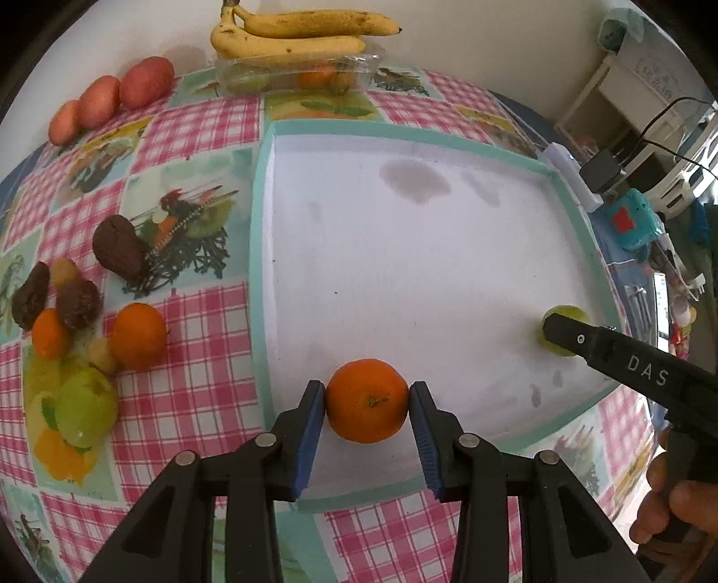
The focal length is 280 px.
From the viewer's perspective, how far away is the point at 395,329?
15.3 cm

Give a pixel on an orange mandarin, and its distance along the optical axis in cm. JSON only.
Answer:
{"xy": [367, 406], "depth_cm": 10.7}

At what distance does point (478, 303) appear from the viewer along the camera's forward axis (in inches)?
6.76

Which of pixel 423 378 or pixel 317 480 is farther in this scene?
pixel 423 378

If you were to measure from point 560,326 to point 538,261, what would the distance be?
3.34 inches

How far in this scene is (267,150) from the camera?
0.149 m

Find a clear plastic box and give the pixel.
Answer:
(295, 76)

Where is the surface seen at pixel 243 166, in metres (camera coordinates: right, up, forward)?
(-0.090, 0.112, 0.171)

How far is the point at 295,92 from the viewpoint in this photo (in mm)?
218

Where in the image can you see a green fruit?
[85,406]

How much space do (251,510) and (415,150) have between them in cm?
24.4

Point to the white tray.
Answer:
(265, 250)

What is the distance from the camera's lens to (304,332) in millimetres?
142

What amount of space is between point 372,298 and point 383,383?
0.192ft

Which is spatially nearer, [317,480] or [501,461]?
[501,461]

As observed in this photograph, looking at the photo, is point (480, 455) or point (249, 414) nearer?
point (480, 455)

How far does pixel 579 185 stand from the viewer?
266mm

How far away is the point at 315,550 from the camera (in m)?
0.107

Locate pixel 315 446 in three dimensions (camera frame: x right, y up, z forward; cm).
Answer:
(-1.8, -4.9, 9.3)

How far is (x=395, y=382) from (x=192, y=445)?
11.1cm

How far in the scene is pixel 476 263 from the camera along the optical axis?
18.2cm
